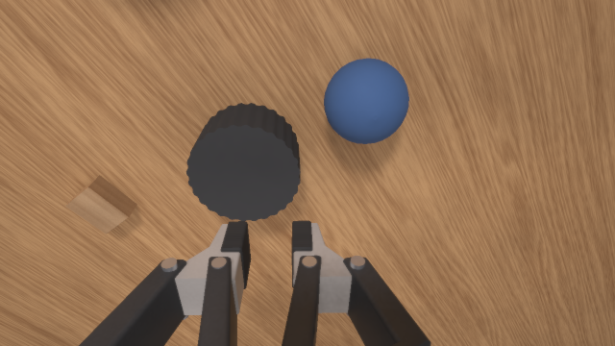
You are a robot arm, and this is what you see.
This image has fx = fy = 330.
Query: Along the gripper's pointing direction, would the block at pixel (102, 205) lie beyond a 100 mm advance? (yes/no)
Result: No.
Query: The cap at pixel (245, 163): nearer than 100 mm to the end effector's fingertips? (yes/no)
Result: Yes.
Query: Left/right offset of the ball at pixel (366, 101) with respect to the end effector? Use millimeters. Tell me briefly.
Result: That's 40 mm right.
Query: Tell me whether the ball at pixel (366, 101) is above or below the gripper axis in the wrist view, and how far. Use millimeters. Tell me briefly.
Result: Just 43 mm up.
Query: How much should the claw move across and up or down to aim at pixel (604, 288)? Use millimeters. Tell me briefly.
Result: Slide 263 mm right and 132 mm down.
